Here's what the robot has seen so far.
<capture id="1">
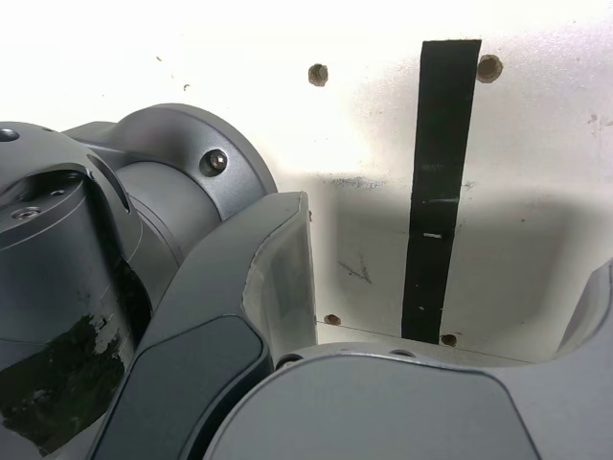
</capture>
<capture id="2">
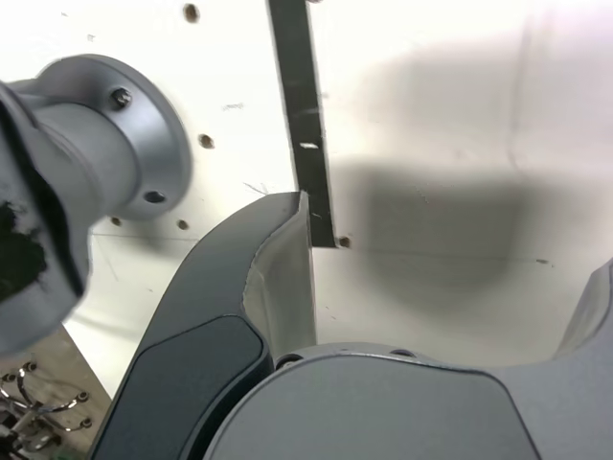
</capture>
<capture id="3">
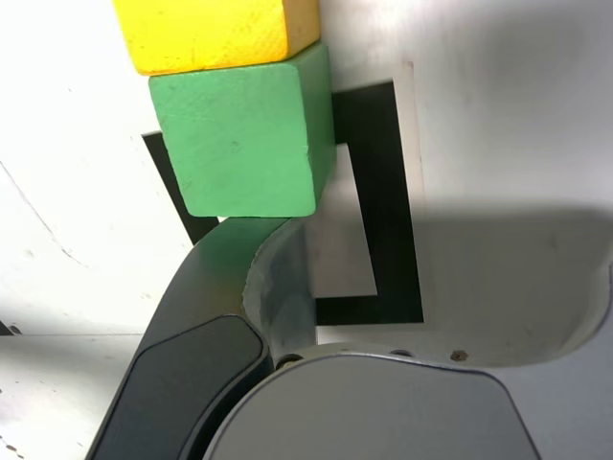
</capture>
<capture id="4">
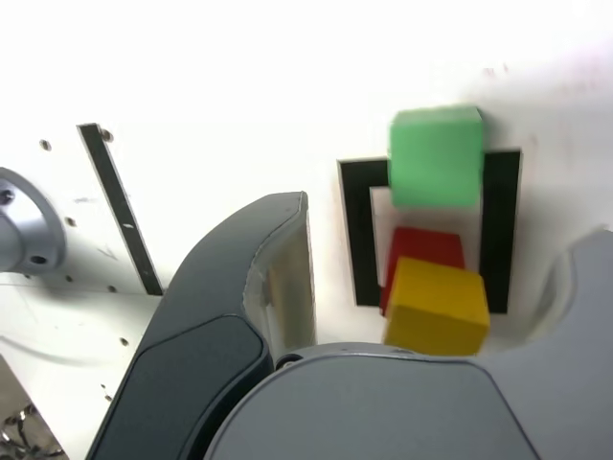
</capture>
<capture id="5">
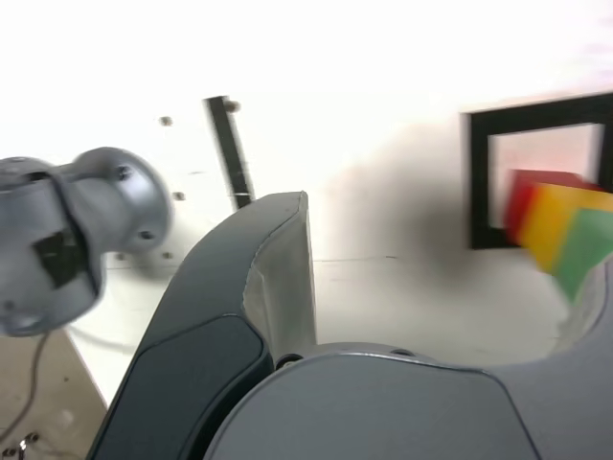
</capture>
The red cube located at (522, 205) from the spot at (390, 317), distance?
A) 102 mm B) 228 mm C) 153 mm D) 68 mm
C

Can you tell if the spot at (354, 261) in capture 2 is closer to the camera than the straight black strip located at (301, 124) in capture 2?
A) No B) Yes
A

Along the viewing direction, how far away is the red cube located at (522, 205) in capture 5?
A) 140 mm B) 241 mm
B

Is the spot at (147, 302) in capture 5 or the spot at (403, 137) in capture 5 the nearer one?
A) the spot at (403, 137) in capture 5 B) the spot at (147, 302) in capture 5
A

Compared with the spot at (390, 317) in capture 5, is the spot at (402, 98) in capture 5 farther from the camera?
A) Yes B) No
B

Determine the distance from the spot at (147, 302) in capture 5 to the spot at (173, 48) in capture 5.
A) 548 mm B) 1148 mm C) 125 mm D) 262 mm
D

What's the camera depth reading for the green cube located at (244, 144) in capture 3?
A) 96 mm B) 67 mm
A

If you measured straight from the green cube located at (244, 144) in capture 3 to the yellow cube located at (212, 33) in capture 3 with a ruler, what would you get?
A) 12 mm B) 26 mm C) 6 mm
B

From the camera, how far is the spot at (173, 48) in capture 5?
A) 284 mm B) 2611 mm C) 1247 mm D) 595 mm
A

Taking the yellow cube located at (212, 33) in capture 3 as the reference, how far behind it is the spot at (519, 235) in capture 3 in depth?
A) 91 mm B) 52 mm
B

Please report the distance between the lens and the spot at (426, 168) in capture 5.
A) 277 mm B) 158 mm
A

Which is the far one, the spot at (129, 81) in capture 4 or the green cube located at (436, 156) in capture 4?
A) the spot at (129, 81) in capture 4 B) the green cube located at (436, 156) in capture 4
A

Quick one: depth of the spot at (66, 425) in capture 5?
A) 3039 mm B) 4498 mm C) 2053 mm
C

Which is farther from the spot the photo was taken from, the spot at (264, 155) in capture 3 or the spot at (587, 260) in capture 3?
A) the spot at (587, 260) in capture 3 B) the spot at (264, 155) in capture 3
A

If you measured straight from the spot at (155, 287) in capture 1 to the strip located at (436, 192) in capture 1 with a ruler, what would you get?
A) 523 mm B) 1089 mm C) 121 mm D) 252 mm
C

